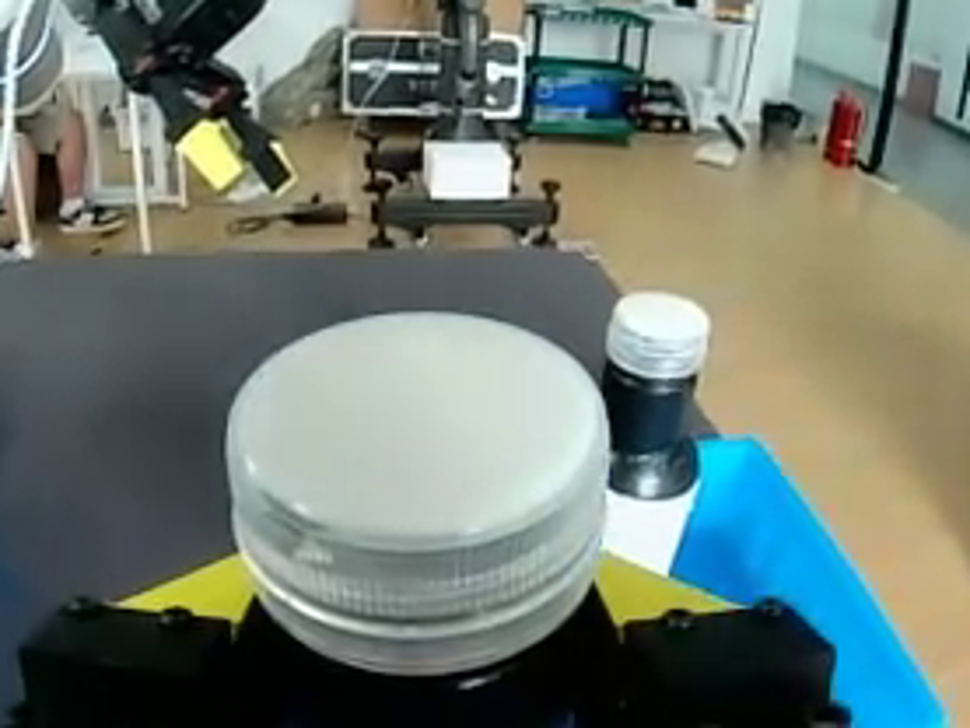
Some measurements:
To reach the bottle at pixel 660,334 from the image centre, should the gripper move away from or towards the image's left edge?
Away from.
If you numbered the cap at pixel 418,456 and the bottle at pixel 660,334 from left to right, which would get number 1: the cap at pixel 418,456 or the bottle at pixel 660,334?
The cap.
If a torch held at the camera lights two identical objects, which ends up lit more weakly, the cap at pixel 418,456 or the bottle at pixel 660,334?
The bottle.
